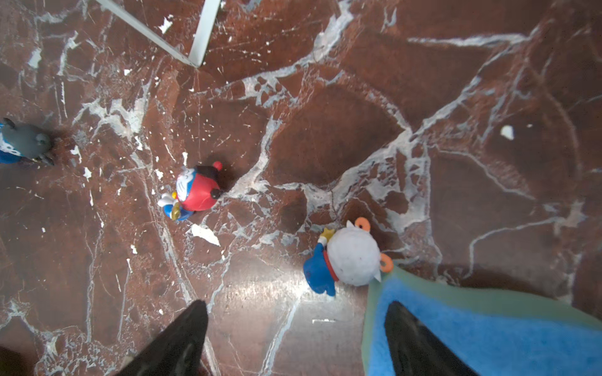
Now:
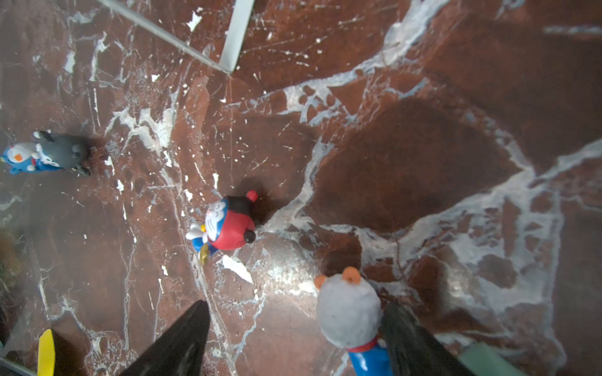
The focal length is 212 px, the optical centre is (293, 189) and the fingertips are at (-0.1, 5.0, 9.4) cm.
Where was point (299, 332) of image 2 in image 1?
[260, 283]
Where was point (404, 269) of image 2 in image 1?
[337, 211]
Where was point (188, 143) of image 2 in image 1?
[159, 127]
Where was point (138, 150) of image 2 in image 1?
[108, 138]
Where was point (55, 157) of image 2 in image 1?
[17, 145]
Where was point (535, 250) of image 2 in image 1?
[417, 183]
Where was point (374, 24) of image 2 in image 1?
[307, 33]
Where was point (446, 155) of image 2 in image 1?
[358, 123]
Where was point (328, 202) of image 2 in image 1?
[280, 166]
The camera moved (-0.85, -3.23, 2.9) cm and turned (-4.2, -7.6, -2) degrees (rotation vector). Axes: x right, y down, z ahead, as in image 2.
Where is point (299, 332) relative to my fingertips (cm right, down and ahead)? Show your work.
Match in image 1: (260, 283)
Lens distortion: small
With the camera's turn undone = (260, 283) rotated by (4.2, 7.6, 2) degrees = (286, 263)
Disparity in y = 263 - 332 = -69 px
Pixels from centre = 263 - 189 = 74 px
Depth = (focal length * move down - pixels from centre * move ahead) / disparity = (212 * (-3.23) - 74 * 2.9) / (-69) = (-684.76 - 214.6) / (-69) = -899.36 / (-69) = 13.0 cm
Right of the camera ~ 0.4 cm
Down from the camera ~ 8.3 cm
From the fingertips = (right, down, depth) - fingertips = (0.4, 8.3, 13.0) - (-0.1, 5.0, 9.4) = (0.5, 3.3, 3.6) cm
Between the fingers? no
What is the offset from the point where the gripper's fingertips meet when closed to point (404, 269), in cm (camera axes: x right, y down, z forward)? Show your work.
Match in image 1: (337, 211)
Lens distortion: small
With the camera's turn undone = (337, 211) rotated by (4.2, 7.6, 2) degrees = (366, 198)
Disparity in y = 198 - 269 = -71 px
Pixels from centre = 198 - 189 = 9 px
Depth = (focal length * move down - pixels from centre * move ahead) / disparity = (212 * (-3.23) - 9 * 2.9) / (-71) = (-684.76 - 26.1) / (-71) = -710.86 / (-71) = 10.0 cm
Right of the camera ~ 5.3 cm
Down from the camera ~ 3.5 cm
From the fingertips = (right, down, depth) - fingertips = (5.3, 3.5, 10.0) - (-0.1, 5.0, 9.4) = (5.4, -1.5, 0.6) cm
Between the fingers? no
